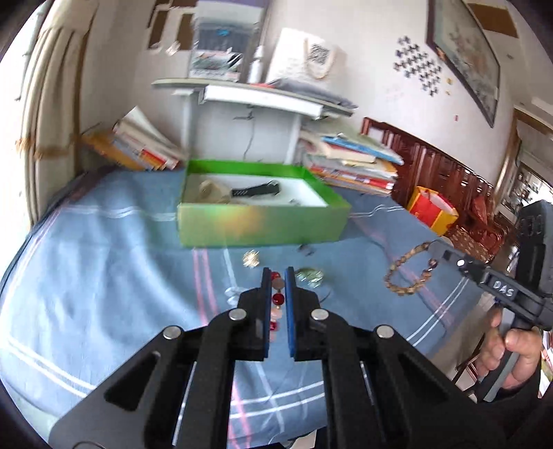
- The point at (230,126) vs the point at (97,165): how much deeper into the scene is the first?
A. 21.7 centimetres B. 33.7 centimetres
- A. 21.7 centimetres
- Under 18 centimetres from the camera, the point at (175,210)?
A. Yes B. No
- B. No
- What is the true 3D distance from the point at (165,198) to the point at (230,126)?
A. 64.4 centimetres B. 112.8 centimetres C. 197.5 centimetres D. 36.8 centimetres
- D. 36.8 centimetres
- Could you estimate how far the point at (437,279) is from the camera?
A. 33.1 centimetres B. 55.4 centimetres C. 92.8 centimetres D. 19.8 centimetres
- A. 33.1 centimetres
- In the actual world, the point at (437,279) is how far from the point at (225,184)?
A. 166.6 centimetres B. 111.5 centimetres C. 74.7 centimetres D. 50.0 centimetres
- D. 50.0 centimetres
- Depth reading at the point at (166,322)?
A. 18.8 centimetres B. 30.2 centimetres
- A. 18.8 centimetres
